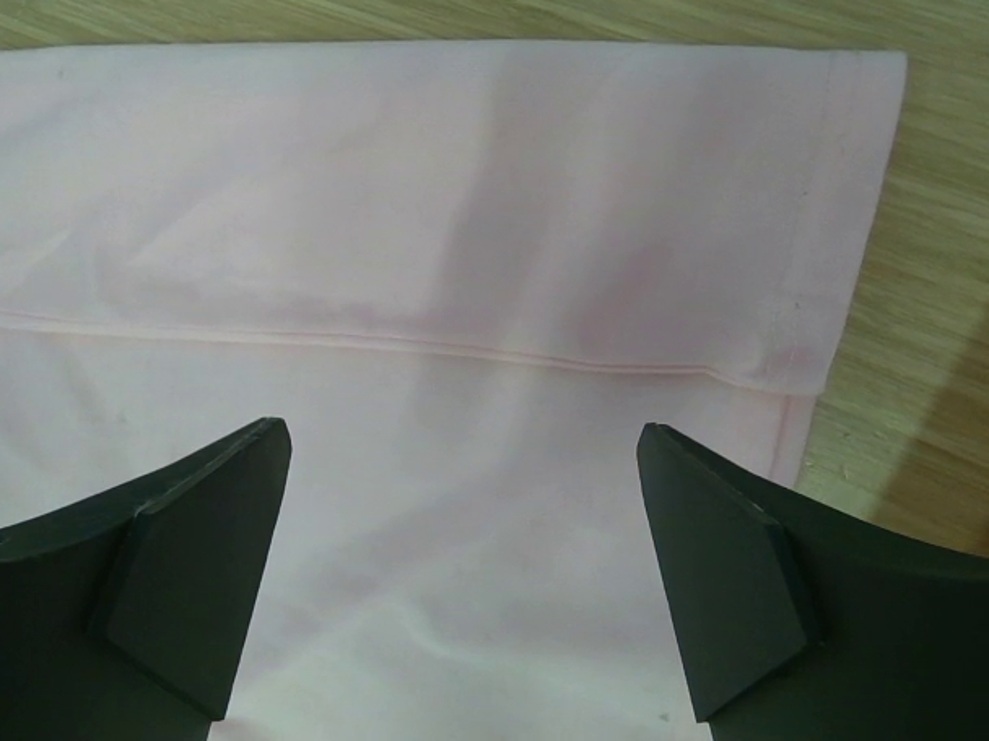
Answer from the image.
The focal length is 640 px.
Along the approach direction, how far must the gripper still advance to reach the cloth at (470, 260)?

Approx. 8.9 cm

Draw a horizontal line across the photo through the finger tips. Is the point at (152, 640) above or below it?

Below

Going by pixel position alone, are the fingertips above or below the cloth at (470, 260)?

Below

